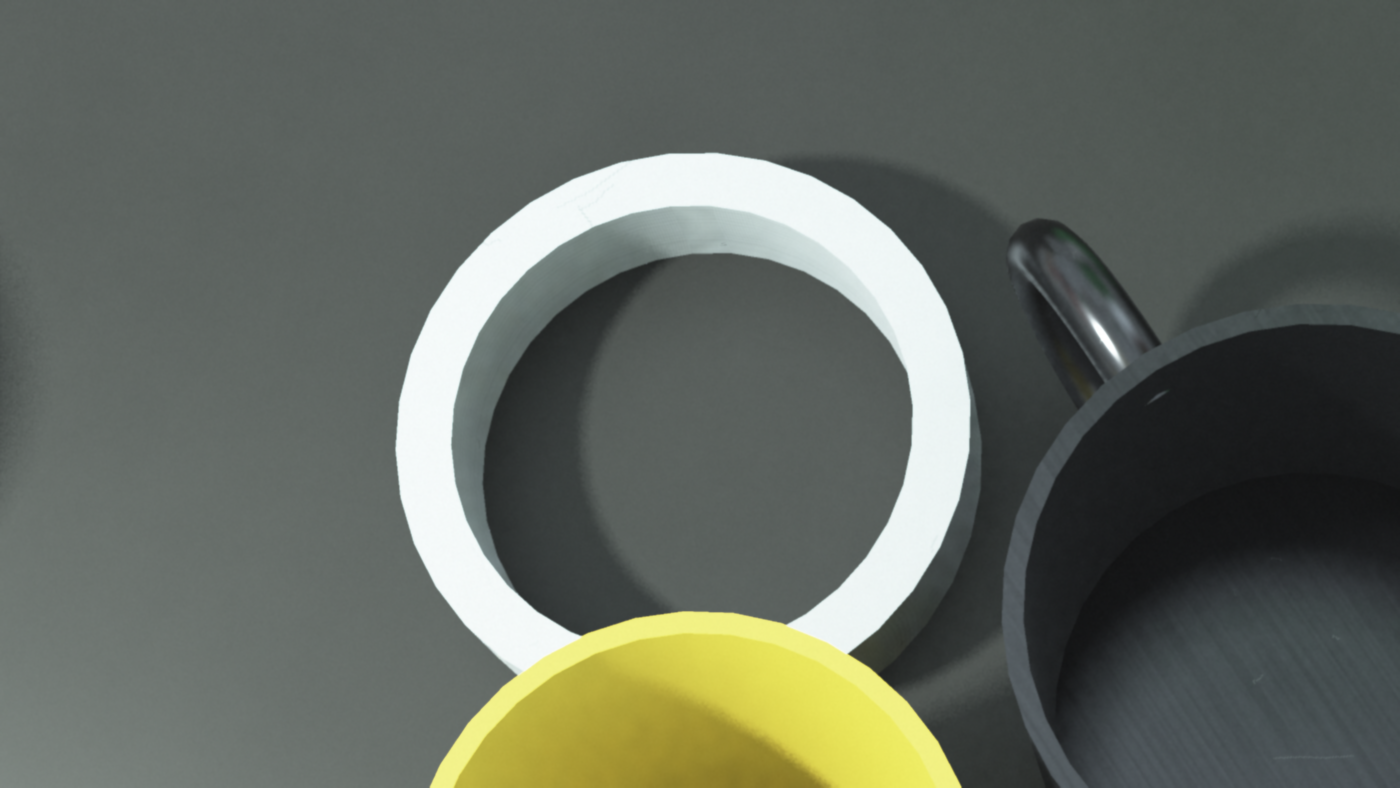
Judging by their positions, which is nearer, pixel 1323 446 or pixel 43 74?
pixel 1323 446

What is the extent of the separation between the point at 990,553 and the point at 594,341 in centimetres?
7.8

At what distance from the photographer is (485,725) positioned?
1.529 ft

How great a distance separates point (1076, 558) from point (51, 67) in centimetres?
21.5

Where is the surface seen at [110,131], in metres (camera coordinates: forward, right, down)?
(0.600, -0.106, -0.047)

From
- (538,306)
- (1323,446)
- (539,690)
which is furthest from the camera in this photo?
(538,306)

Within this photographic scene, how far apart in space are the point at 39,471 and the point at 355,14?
99 mm

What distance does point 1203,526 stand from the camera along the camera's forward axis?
54.4cm

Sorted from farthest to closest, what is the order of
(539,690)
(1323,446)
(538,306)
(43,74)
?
1. (43,74)
2. (538,306)
3. (1323,446)
4. (539,690)

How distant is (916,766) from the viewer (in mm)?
462

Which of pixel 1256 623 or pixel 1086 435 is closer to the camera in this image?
pixel 1086 435

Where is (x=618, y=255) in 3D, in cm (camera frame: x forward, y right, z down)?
(56.9, -1.4, -2.4)

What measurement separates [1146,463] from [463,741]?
11.7 centimetres

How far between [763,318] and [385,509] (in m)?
0.07

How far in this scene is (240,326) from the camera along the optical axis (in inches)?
23.04

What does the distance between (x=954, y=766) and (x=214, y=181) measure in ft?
0.55

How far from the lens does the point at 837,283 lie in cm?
56.5

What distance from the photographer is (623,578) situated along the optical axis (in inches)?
22.09

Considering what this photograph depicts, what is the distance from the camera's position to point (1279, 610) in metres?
0.54

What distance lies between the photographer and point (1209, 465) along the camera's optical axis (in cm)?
53.1

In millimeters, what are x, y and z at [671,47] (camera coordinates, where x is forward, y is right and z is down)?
(588, -5, -61)

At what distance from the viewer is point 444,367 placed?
0.55 m
